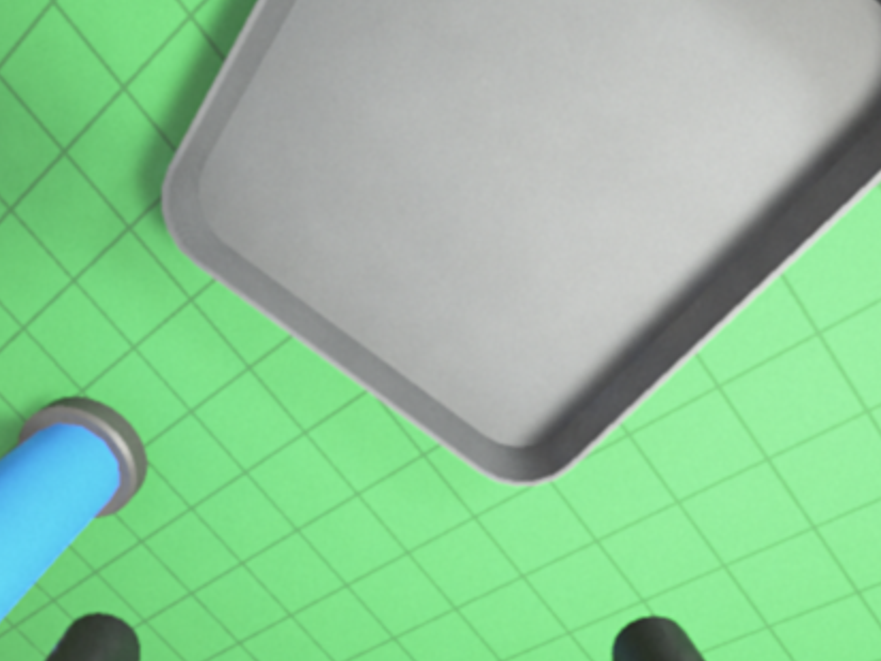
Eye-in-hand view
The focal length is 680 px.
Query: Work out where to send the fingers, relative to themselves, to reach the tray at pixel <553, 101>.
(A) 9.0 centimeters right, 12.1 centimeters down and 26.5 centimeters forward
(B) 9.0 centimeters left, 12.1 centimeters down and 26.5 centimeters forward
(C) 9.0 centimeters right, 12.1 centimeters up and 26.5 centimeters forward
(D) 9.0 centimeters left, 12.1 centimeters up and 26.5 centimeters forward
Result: (C)
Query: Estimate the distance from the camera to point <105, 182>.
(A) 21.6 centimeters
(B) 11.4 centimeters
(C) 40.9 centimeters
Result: (C)
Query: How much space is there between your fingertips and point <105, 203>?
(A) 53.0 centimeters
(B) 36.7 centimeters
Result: (B)
